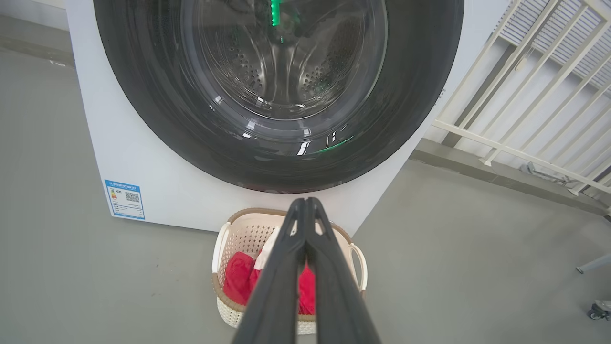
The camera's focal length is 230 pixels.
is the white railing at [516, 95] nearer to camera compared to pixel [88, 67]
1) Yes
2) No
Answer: 2)
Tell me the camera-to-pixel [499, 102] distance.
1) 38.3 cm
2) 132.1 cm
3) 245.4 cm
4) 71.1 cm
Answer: 2)
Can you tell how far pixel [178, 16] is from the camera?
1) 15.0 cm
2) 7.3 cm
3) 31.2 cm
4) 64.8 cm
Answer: 3)
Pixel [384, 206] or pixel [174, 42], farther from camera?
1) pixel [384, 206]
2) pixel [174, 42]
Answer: 1)
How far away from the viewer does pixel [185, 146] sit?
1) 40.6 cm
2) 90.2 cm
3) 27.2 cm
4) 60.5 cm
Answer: 1)
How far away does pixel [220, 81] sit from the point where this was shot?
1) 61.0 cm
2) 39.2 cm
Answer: 2)
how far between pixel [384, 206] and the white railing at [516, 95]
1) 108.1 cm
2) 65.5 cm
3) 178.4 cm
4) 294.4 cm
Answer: 1)
